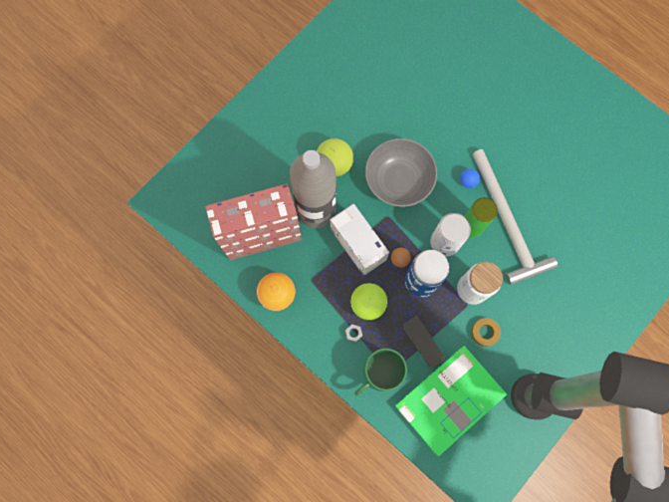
Measure how far the ball at [469, 178] and the can at [450, 234] are from each other. Answer: 0.18 m.
Depth of the can at [450, 234] from the viewer? Answer: 1.31 m.
which of the spot at [120, 121] and the mug at [383, 371] does the camera see from farther away Answer: The spot at [120, 121].
